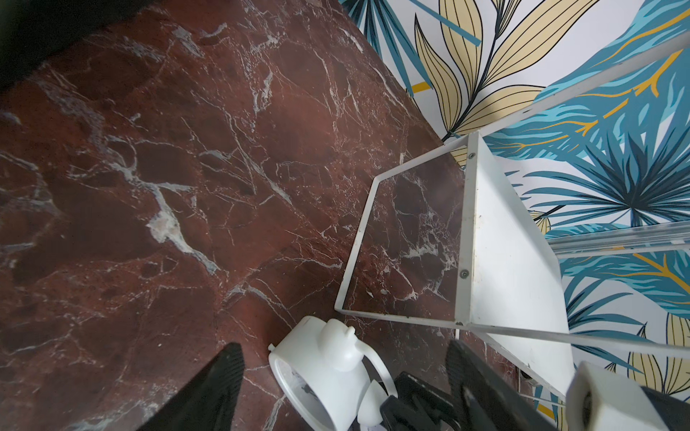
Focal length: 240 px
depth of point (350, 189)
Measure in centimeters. Roughly 35.7 centimeters
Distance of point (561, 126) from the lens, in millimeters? Roughly 527 millimeters
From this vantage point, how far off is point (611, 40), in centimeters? Roughly 39.8 centimeters
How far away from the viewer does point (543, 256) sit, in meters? Roughly 0.349 meters
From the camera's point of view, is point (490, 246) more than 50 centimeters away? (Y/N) N
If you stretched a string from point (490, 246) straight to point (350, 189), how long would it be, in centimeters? Roughly 19.3 centimeters
